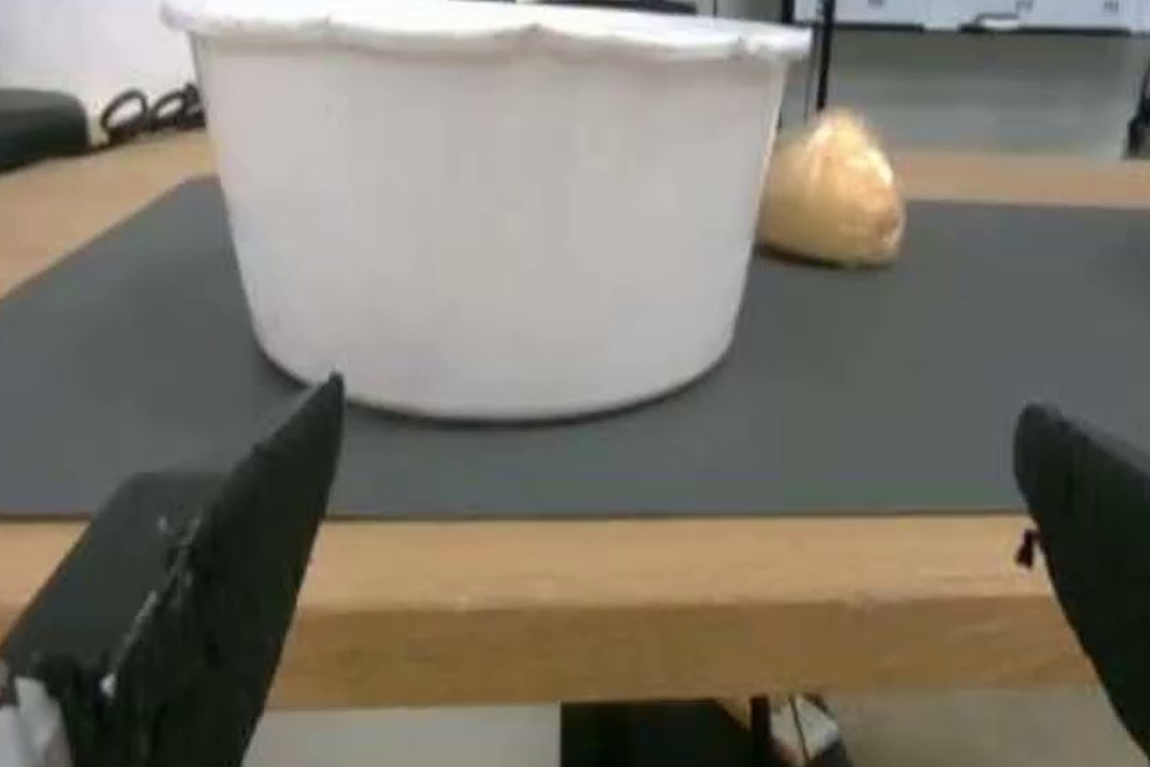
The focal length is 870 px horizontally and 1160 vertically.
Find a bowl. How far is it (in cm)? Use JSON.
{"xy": [484, 203], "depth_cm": 27.1}
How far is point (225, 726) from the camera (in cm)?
9.8
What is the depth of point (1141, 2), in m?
2.876
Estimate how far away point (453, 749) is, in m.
1.046
